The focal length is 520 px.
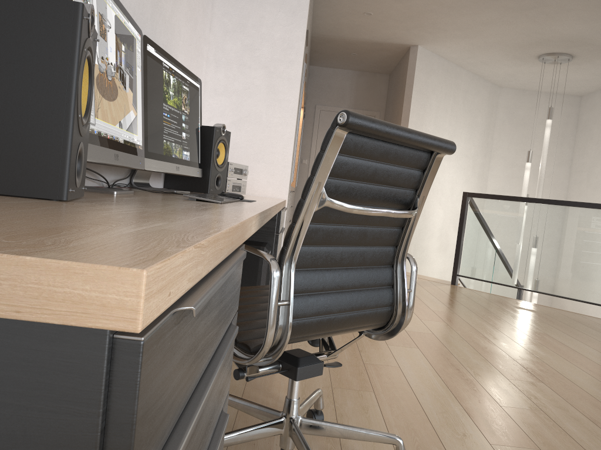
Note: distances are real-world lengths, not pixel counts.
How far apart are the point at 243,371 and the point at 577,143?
310 inches

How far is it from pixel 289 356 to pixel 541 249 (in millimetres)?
4210

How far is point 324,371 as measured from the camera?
239 cm

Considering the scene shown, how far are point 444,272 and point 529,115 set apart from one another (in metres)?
2.77

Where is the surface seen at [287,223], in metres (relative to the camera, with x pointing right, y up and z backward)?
(-0.11, 0.01, -4.33)

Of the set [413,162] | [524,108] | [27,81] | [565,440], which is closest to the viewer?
[27,81]

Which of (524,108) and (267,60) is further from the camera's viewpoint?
(524,108)

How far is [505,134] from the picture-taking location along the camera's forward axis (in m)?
7.84

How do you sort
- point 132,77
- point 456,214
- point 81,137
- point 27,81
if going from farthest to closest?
1. point 456,214
2. point 132,77
3. point 81,137
4. point 27,81

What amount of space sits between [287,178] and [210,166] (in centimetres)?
89

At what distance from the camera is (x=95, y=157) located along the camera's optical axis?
1240 millimetres

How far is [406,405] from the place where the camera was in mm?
2106

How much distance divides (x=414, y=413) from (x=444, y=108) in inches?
214

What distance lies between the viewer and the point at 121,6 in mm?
1477

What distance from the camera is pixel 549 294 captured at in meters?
4.88

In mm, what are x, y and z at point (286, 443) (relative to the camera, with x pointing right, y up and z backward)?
(-41, -621, -1474)

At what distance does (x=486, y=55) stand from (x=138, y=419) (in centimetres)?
676

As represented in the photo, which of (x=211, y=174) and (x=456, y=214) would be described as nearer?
(x=211, y=174)

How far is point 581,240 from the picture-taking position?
4.71m

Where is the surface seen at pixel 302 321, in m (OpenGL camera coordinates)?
(0.00, -0.23, -1.25)

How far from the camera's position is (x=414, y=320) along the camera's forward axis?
12.0ft

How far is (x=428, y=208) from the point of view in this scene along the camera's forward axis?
6799mm

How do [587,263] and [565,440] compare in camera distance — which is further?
[587,263]
